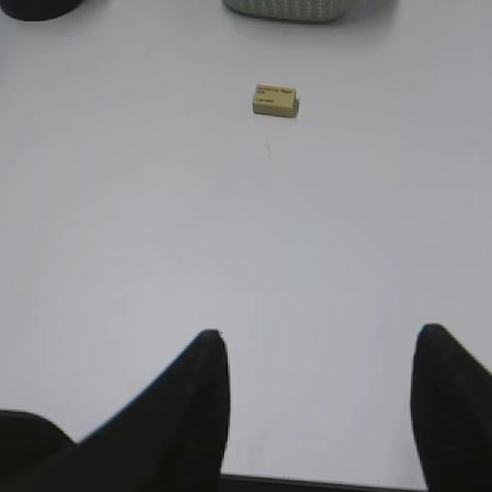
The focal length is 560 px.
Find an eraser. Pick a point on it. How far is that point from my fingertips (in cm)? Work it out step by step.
Where the fingertips would meet: at (324, 370), depth ~ 12.1 cm
Eraser: at (272, 100), depth ~ 43.4 cm
Forward = object depth - fingertip depth = 43.4 - 12.1 = 31.3 cm
Right of the fingertips ~ -4.3 cm
Down from the fingertips ~ -14.4 cm
Straight-line distance = sqrt(forward**2 + right**2 + down**2) = sqrt(31.3**2 + (-4.3)**2 + (-14.4)**2) = 34.7 cm
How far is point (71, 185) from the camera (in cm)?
40.0
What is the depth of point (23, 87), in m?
0.447
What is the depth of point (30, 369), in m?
0.332
